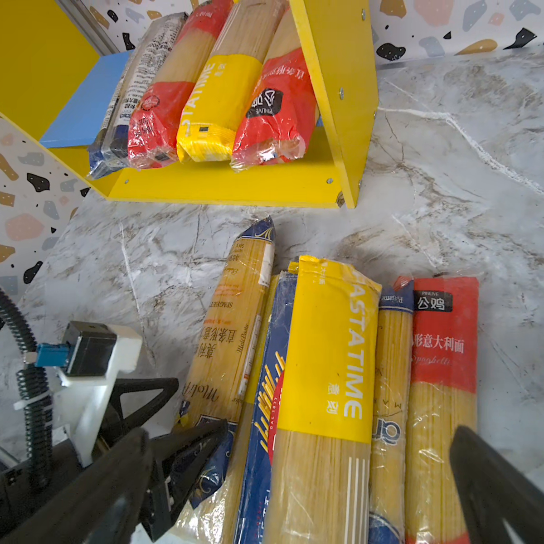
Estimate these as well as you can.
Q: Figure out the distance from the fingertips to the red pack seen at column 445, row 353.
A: 22.9 centimetres
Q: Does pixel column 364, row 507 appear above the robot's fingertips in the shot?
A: no
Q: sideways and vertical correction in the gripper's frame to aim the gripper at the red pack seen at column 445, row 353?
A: right 13.5 centimetres and down 10.4 centimetres
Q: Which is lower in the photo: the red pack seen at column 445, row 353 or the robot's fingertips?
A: the robot's fingertips
